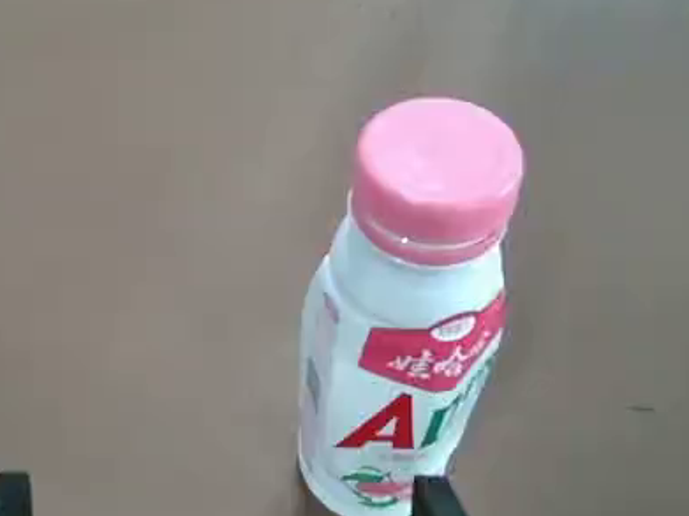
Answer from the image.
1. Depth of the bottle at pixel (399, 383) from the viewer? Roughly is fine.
0.20m.
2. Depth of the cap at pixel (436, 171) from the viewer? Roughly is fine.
0.16m.
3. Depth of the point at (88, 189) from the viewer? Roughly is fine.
0.42m.
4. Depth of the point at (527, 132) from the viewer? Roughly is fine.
0.46m.
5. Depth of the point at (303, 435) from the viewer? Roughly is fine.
0.29m.
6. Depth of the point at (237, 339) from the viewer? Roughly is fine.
0.36m.
